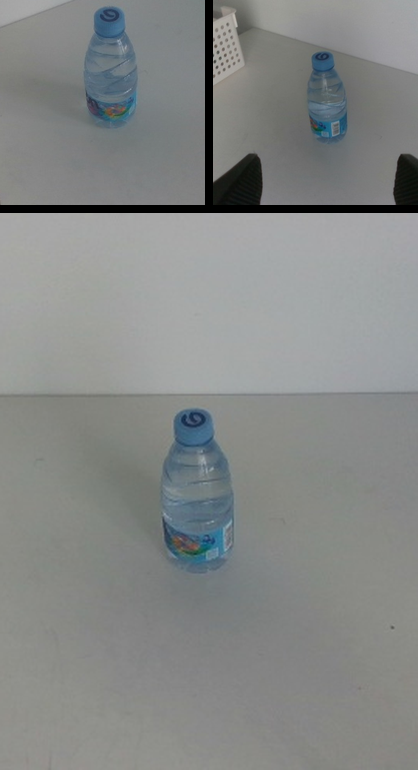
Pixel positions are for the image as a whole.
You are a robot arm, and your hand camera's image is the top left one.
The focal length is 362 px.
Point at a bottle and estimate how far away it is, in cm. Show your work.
Pixel: (111, 70)
Opposite edges: (84, 66), (136, 66)
Size in the image = 136 - 84 = 52 px
Actual size ≈ 6.1 cm
Depth = focal length × actual size / size in the image = 362 × 6.1 / 52 = 42.5 cm
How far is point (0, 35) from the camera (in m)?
0.612
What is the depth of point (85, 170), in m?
0.448
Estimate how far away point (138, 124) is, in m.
0.486
